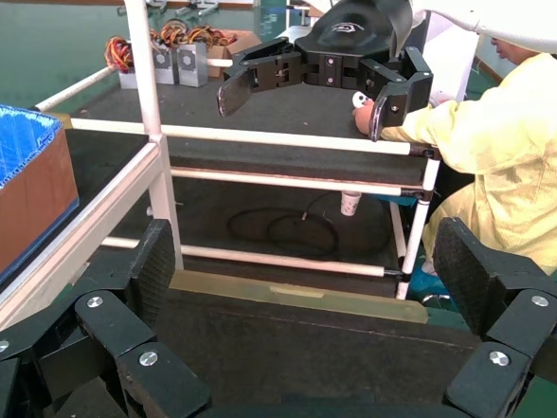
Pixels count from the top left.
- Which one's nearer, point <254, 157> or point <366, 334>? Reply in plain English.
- Depth-wise, of point <254, 157> and point <366, 334>, the nearer is point <366, 334>.
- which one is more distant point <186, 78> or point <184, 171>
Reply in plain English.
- When point <186, 78> and point <184, 171> are compared by camera distance, the farther is point <186, 78>.
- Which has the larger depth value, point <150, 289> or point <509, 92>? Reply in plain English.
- In this photo, of point <150, 289> and point <509, 92>, the more distant one is point <509, 92>.
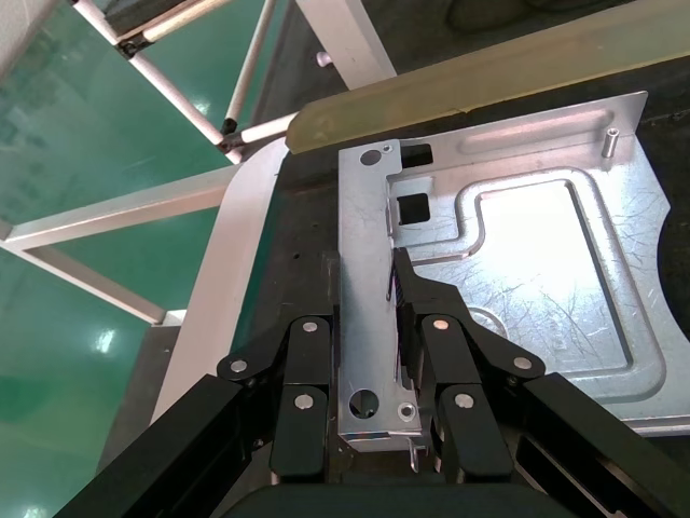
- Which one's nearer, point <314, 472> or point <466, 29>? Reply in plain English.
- Depth-wise, of point <314, 472> and point <466, 29>, the nearer is point <314, 472>.
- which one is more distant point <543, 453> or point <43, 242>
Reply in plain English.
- When point <543, 453> and point <43, 242> are compared by camera distance, the farther is point <43, 242>.
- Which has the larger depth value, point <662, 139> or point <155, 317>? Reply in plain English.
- In this photo, of point <662, 139> and point <155, 317>, the more distant one is point <155, 317>.
